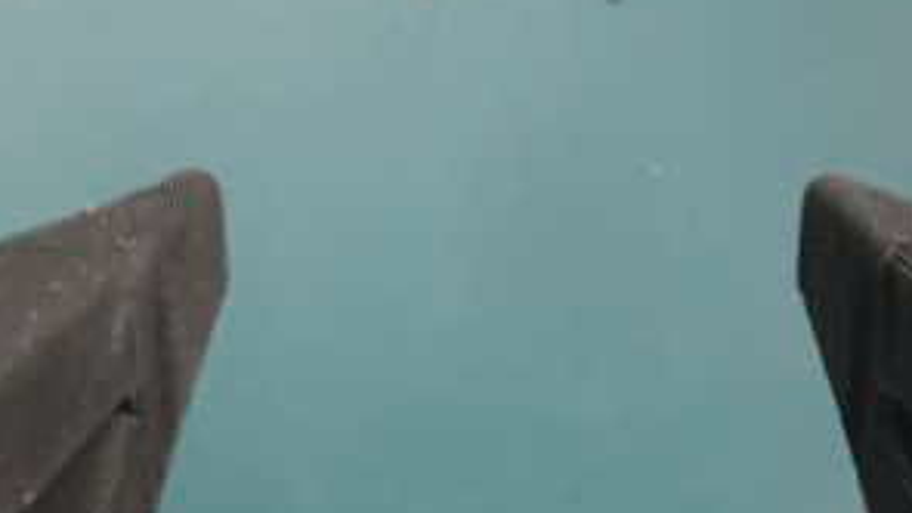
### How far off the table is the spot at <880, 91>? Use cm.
0

